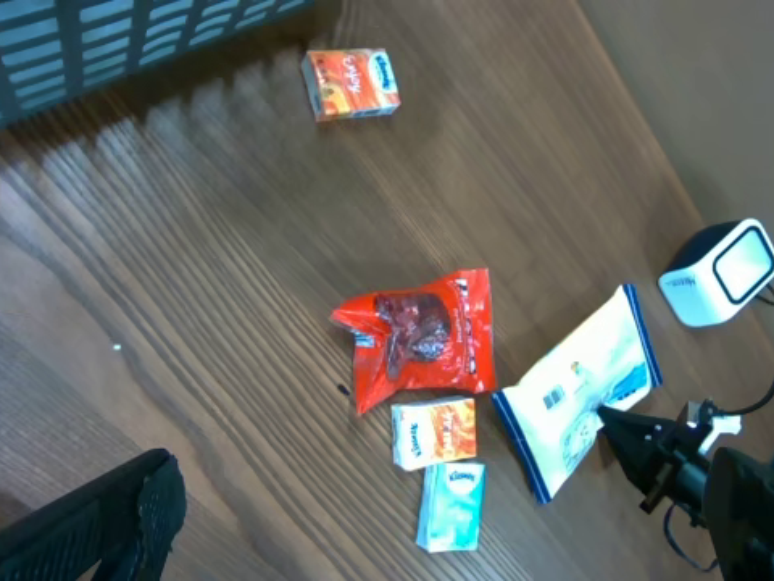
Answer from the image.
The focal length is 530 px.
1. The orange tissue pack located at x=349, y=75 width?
75 millimetres.
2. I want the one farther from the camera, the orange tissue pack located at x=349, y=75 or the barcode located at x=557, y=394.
The barcode.
